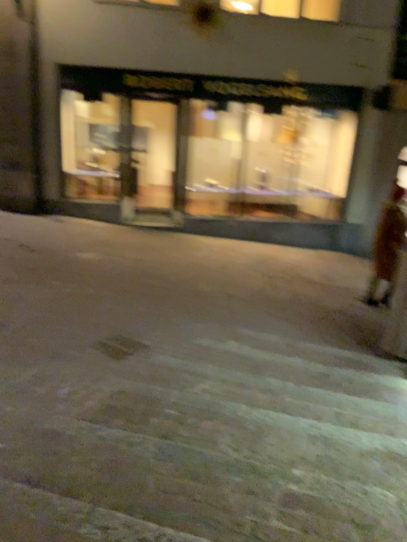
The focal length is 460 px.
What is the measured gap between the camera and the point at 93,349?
12.2 ft

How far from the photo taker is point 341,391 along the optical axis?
11.4ft

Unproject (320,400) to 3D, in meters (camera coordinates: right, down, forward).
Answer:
(0.84, 0.96, 3.25)

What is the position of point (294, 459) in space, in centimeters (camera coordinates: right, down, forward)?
(48, 102, 238)

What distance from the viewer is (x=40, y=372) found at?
3.17 metres

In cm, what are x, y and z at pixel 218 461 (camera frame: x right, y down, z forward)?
(8, 99, 230)

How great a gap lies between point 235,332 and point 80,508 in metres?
2.98

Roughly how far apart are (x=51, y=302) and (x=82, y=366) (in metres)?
1.39

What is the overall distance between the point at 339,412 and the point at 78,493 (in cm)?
182

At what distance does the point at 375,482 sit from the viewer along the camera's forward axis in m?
2.23

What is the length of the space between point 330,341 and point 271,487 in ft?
9.82

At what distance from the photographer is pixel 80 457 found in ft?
7.34

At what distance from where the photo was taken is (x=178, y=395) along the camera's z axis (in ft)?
10.0

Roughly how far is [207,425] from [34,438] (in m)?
0.96

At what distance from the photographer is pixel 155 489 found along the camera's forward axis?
205 centimetres

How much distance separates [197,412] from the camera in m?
2.83

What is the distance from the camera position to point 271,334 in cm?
481
